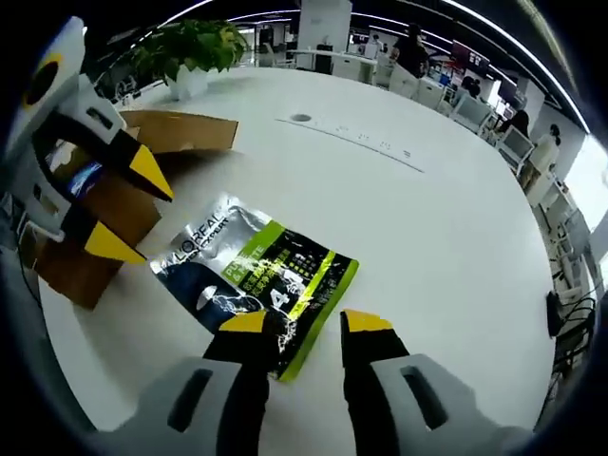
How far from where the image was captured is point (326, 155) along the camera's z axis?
0.915 ft

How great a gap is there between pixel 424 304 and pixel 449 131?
600 mm

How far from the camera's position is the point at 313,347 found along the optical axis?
0.13 meters

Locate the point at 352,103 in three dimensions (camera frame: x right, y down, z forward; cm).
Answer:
(12.9, -32.8, 45.8)

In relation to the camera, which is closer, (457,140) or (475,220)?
(475,220)

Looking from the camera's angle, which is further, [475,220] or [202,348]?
[475,220]

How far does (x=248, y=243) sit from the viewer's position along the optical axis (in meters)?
0.18

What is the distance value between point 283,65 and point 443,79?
3.65 meters

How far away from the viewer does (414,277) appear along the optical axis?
0.17m

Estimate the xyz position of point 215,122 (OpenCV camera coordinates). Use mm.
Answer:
(-106, -121, 198)

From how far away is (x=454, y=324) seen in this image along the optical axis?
5.52 inches

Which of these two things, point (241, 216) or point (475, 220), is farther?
point (475, 220)

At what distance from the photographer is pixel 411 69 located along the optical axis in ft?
5.17

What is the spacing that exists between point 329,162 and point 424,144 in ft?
0.83

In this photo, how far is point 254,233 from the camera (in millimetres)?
187

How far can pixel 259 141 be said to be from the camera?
0.29 metres

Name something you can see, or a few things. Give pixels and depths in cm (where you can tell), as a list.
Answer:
- round cable port [300, 118]
- box [180, 132]: 16.1 cm
- pouch [256, 271]: 16.4 cm
- potted plant [185, 47]

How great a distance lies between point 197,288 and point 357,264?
0.472ft
